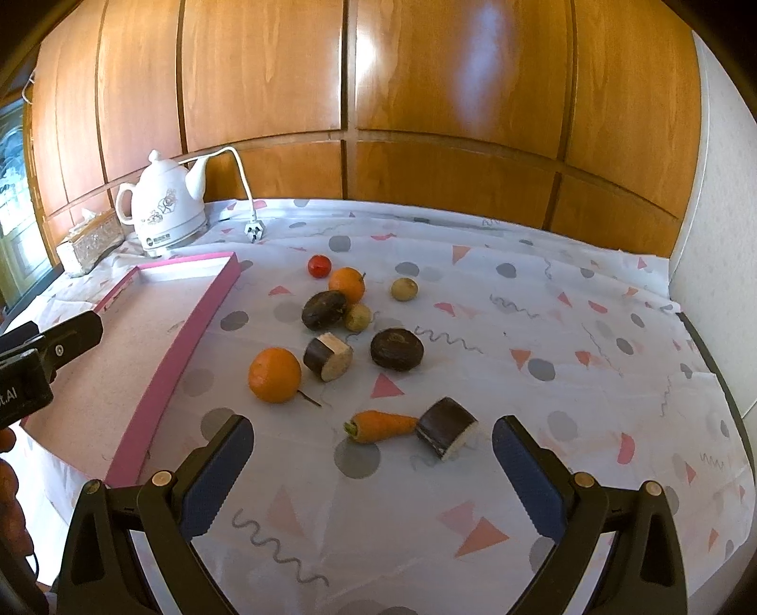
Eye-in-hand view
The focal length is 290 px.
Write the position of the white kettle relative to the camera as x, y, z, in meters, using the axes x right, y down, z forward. -0.353, -0.231, 0.371
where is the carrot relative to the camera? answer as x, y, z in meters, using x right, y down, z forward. -0.002, 0.062, 0.179
